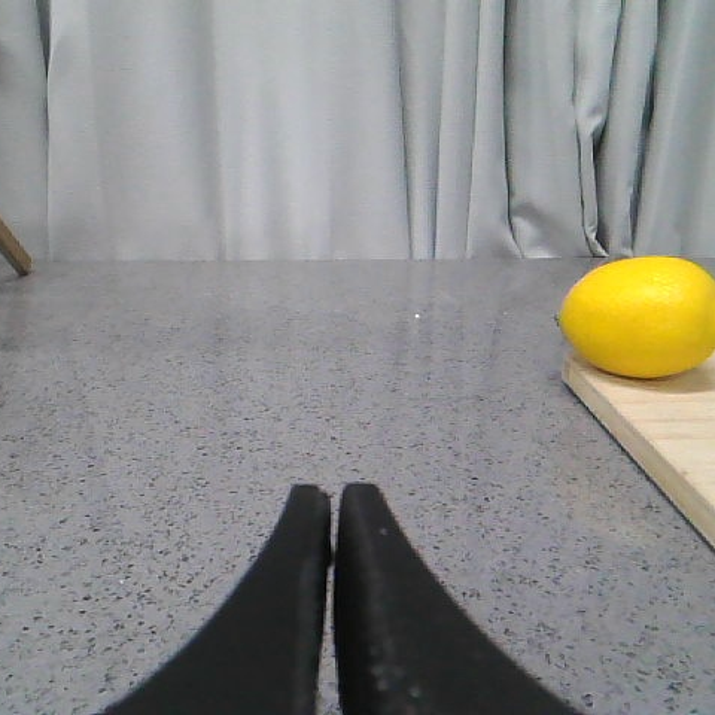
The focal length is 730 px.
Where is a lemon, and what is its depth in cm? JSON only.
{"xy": [648, 316], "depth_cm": 37.9}
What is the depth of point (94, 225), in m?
0.764
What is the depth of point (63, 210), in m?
0.759
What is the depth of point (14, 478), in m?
0.349
